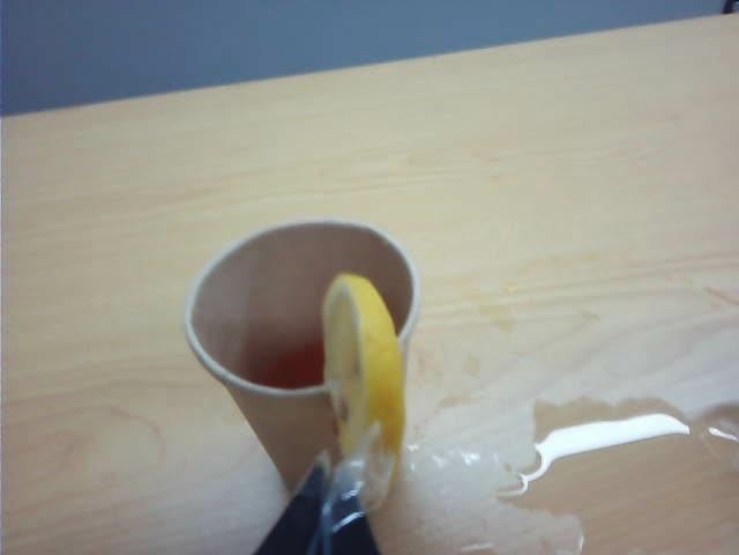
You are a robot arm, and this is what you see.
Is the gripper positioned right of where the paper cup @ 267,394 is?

Yes

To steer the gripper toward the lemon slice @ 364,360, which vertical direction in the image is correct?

Up

